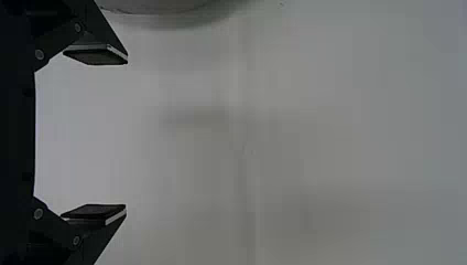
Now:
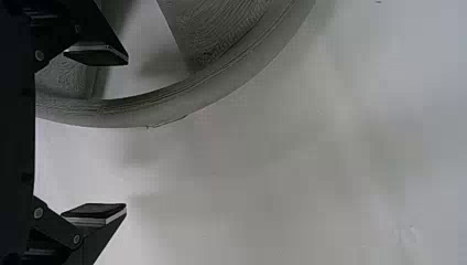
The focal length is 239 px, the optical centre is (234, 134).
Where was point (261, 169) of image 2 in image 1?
[171, 75]
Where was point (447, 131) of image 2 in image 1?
[295, 95]
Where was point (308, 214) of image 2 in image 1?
[192, 115]
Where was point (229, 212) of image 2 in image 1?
[138, 96]
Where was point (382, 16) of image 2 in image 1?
[282, 13]
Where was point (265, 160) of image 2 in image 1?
[176, 70]
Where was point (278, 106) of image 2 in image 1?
[198, 40]
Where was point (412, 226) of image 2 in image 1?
[255, 146]
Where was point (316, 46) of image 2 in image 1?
[236, 14]
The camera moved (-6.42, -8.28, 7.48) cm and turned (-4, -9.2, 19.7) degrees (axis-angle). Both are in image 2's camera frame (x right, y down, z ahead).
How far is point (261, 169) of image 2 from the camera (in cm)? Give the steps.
Same point in image 1: (171, 75)
Lens distortion: small
Corrected for the turn = (171, 75) rotated by (4, 9.2, -19.7) degrees = (191, 78)
Shift in y = 78 - 169 = -91 px
Pixels from centre = 78 - 134 = -56 px
Depth = (focal length * move down - pixels from centre * move ahead) / shift = (239 * (-8.28) - (-56) * 7.48) / (-91) = (-1978.92 - (-418.88)) / (-91) = -1560.04 / (-91) = 17.1 cm
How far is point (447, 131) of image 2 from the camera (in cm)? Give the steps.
Same point in image 1: (295, 95)
Lens distortion: small
Corrected for the turn = (295, 95) rotated by (4, 9.2, -19.7) degrees = (317, 49)
Shift in x = 317 - 447 = -130 px
Pixels from centre = 317 - 234 = 83 px
Depth = (focal length * move right - pixels from centre * move ahead) / shift = (239 * (-6.42) - 83 * 7.48) / (-130) = (-1534.38 - 620.84) / (-130) = -2155.22 / (-130) = 16.6 cm
